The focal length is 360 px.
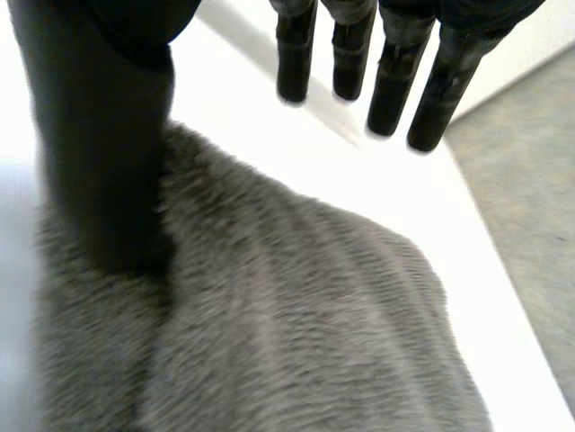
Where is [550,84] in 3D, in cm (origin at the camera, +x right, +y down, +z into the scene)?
(53.9, -26.1, 71.0)

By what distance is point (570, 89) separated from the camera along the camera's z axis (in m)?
0.677

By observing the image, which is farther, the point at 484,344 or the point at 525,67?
the point at 525,67

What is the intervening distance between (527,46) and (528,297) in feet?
1.594

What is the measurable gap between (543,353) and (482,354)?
24.4 cm

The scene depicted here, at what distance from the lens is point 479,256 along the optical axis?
57.4 cm

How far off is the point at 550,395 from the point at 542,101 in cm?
54.9

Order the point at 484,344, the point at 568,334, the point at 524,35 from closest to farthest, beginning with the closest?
the point at 484,344
the point at 568,334
the point at 524,35

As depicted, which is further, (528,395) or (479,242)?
(479,242)

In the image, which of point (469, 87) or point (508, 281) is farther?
point (469, 87)

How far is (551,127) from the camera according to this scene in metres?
0.678

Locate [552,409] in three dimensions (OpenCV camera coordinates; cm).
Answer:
(35.5, 26.0, 46.5)

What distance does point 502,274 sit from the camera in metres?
0.622

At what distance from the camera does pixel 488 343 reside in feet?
1.405

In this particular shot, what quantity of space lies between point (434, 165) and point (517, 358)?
1.104ft

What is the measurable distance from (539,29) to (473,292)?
0.545 m

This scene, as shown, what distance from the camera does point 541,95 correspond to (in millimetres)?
716

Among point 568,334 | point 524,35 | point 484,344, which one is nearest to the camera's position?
point 484,344

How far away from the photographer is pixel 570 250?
0.584 meters

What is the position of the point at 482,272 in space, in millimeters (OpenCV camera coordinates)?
(308, 92, 545)

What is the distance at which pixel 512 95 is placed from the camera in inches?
29.94

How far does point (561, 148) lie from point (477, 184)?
15.3cm

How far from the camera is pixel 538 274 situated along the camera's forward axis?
60.5 centimetres
